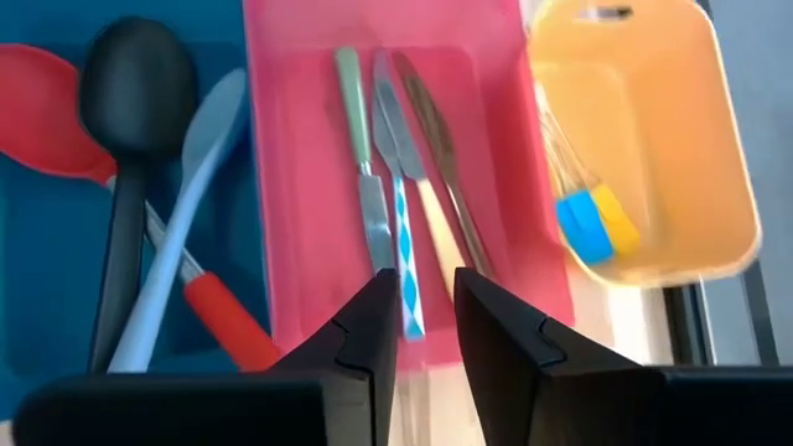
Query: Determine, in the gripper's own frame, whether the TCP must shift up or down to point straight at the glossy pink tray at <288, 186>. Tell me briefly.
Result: You'd move down.
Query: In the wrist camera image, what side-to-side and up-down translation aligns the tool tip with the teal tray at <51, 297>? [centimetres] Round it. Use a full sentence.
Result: Along its own axes, the gripper should go toward the teal tray at <51, 297> by 24 cm left and 9 cm down.
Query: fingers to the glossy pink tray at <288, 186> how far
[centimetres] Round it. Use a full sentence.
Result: The distance separating the glossy pink tray at <288, 186> from the fingertips is 22 cm.
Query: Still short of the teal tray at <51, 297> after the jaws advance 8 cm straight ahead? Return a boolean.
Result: true
